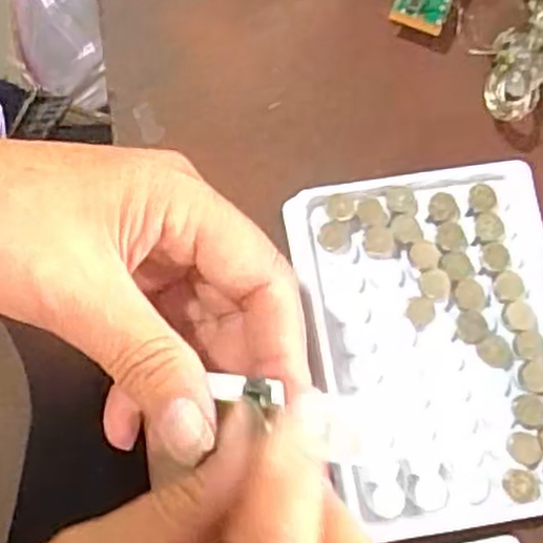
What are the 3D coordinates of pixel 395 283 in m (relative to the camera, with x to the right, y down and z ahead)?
(0.047, 0.004, 0.297)

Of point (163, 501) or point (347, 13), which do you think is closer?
point (163, 501)

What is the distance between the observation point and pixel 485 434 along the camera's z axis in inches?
11.76

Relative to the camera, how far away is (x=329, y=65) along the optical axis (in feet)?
1.056

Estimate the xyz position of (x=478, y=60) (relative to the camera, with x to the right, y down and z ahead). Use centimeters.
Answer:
(8.8, -9.2, 32.6)

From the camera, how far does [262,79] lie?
316 mm

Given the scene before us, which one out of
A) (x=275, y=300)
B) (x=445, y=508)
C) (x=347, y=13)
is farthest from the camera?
(x=347, y=13)

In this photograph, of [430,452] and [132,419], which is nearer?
[132,419]

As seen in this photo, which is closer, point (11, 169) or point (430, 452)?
point (11, 169)

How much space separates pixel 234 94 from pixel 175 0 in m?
0.049

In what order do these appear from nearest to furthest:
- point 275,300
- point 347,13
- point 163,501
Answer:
point 163,501 → point 275,300 → point 347,13

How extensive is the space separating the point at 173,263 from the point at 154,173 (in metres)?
0.031

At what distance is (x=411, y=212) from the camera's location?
0.294m

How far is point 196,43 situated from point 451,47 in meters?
0.111

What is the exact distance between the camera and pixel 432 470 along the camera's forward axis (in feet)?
0.965

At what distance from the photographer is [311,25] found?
32.2 centimetres

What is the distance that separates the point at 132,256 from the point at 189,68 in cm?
12.2

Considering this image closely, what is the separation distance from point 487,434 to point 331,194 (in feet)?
0.352

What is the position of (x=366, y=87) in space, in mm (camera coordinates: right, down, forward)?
(40, -80, 323)

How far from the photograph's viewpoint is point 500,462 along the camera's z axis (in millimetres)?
298

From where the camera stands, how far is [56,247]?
0.206 m

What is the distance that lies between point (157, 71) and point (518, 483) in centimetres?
21.3

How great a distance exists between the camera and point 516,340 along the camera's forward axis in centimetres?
30.0
